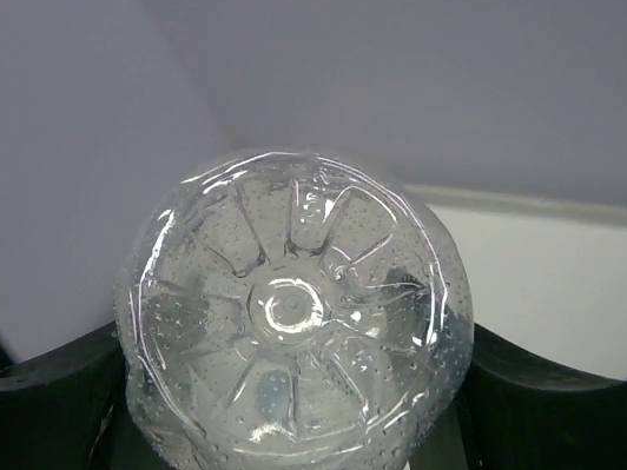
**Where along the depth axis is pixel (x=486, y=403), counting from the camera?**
0.071 m

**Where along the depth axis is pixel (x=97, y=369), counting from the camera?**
0.080 m

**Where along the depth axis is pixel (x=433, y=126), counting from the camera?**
0.657 m

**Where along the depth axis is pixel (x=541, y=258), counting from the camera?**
0.589 m

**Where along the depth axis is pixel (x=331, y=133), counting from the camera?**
0.786 m

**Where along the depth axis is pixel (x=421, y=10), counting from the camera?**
0.533 m

